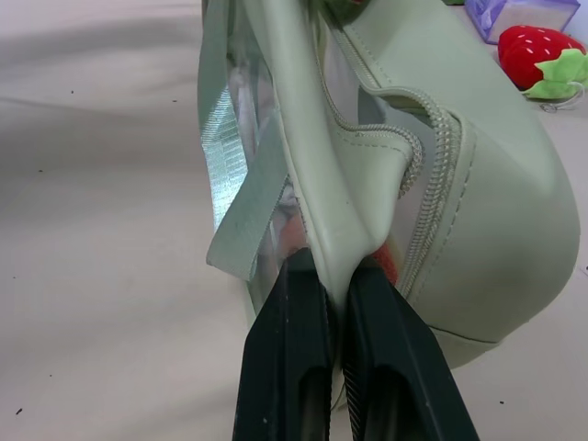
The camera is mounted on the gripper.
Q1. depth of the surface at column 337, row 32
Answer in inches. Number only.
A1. 4.6

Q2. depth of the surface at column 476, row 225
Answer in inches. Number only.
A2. 3.4

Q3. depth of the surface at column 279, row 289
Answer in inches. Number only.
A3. 2.9

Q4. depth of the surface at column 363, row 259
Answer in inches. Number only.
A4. 3.1

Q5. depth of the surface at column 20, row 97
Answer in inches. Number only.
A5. 12.6

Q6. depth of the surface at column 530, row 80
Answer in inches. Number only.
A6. 16.2

